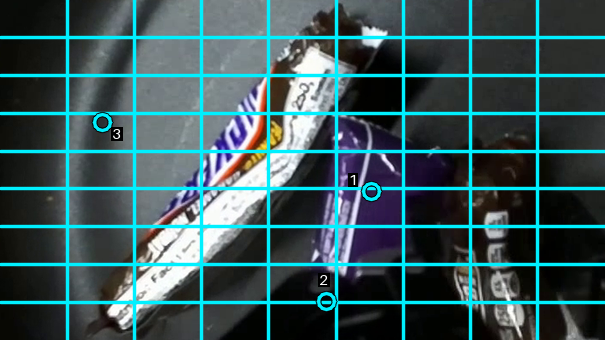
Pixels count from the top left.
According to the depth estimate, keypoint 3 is 24.1 cm from the camera.
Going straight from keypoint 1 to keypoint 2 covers 6.2 cm.
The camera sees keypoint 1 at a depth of 17.2 cm.
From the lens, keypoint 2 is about 11.5 cm away.
